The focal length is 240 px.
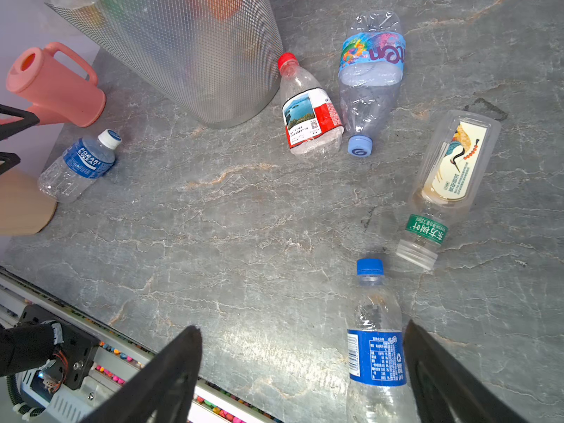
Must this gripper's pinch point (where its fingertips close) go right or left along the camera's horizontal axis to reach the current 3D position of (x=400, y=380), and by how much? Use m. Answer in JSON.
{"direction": "right", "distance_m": 0.101}

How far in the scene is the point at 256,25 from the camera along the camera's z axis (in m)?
0.318

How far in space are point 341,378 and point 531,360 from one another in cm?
19.2

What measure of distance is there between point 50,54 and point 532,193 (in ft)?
2.740

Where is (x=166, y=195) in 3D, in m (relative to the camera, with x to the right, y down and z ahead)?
(-0.205, -0.027, 0.443)

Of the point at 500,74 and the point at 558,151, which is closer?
the point at 558,151

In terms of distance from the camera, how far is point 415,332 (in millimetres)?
85

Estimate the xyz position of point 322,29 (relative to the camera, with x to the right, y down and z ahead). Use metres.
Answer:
(0.073, -0.303, 0.411)

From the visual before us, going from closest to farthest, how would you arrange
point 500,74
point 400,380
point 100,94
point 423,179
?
point 400,380 → point 423,179 → point 500,74 → point 100,94

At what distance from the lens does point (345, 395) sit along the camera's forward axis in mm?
272

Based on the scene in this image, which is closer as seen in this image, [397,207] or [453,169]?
[453,169]

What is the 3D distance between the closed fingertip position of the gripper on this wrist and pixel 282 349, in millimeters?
244

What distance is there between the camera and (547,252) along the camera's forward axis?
0.233 metres

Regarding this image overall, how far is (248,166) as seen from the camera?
0.395 metres

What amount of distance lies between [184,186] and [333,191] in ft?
0.865

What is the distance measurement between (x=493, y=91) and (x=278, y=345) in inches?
16.49

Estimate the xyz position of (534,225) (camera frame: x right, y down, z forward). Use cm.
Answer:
(28.1, 1.5, 24.2)

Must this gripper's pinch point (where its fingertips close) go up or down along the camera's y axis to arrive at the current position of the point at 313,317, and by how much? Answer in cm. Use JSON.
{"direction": "down", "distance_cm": 7.8}

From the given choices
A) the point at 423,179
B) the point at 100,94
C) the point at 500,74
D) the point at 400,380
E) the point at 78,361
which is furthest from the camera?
the point at 100,94

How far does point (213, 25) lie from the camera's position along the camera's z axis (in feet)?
0.911

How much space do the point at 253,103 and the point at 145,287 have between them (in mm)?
335

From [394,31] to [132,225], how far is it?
0.517 metres

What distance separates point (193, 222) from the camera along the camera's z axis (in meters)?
0.407

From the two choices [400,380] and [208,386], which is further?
[208,386]

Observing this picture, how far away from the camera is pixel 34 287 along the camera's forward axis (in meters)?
0.509

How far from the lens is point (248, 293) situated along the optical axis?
13.53 inches

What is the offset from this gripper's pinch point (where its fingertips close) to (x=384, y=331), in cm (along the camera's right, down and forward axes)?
(9.2, 6.0, 13.0)
